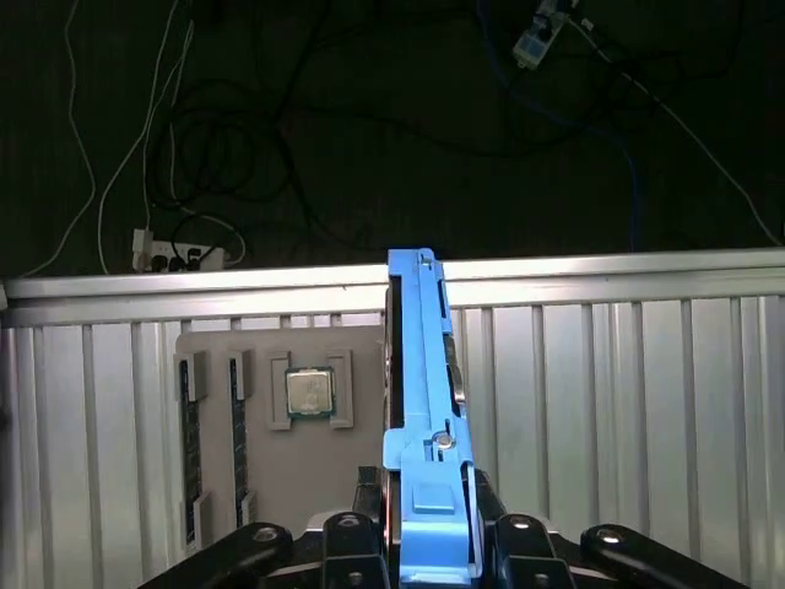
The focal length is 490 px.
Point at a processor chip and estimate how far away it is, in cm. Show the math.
Pixel: (309, 385)
Endpoints: (309, 368), (309, 416)
Size in pixels = 416 - 368 = 48 px
Physical size ≈ 3.6 cm
Distance = focal length * physical size / size in pixels = 490 * 3.6 / 48 = 36.8 cm
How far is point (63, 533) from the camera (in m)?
0.384
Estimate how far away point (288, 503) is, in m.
0.380
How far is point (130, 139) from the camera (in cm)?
123.3
